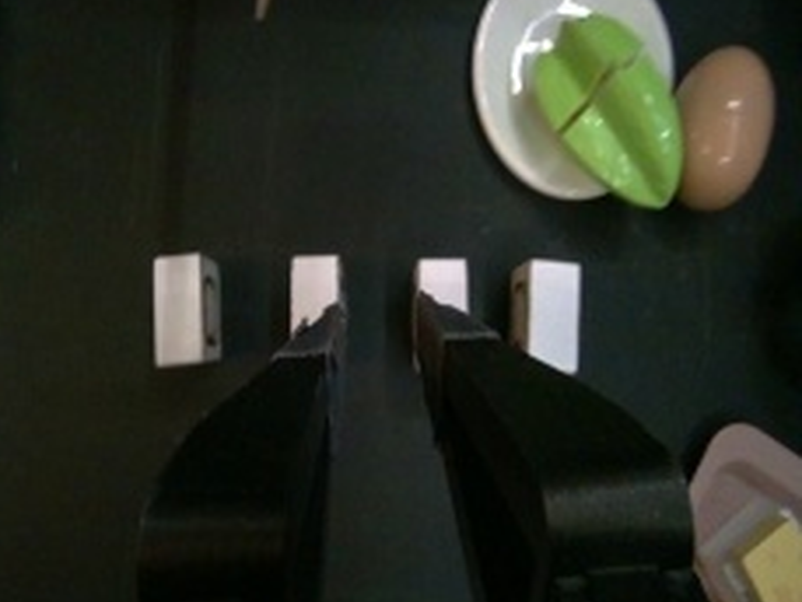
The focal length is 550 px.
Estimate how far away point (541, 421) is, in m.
0.087
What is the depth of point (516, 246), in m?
0.264
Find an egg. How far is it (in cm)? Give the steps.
Pixel: (726, 103)
Opposite edges: (684, 127), (772, 127)
Span in the image = 772 - 684 = 88 px
Real span ~ 3.7 cm
Distance from the camera = focal length * real span / span in the image = 550 * 3.7 / 88 = 23.1 cm
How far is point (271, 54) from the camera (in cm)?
27.9
